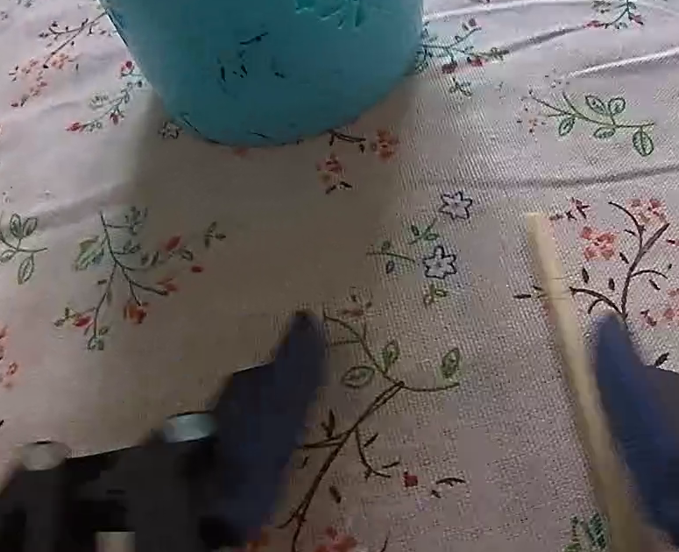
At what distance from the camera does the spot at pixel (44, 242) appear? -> 16.4 cm
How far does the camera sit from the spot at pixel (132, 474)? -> 7.7 cm
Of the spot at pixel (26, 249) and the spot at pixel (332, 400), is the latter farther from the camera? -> no
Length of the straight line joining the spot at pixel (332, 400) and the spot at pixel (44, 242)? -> 11.1 cm
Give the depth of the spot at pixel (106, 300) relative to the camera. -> 15.0 cm
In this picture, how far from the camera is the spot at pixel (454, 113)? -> 16.1 cm
